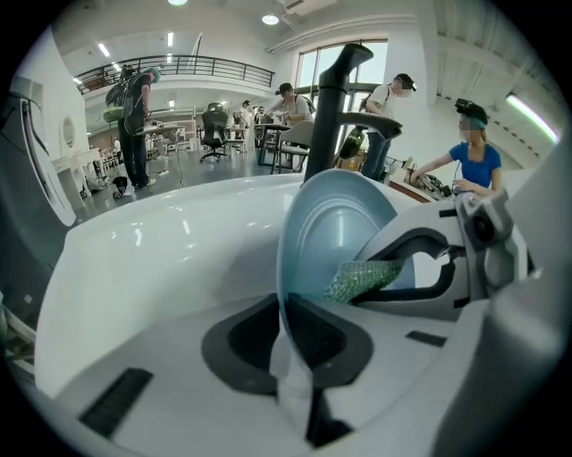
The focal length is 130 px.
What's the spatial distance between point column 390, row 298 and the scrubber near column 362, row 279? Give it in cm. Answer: Roughly 3.3 cm
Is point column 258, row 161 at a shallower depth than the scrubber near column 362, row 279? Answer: Nope
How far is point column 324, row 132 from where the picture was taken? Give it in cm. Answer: Roughly 15.2 cm
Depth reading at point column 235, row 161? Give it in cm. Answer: Roughly 256.6 cm
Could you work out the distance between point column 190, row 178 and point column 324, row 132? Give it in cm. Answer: Roughly 194.9 cm
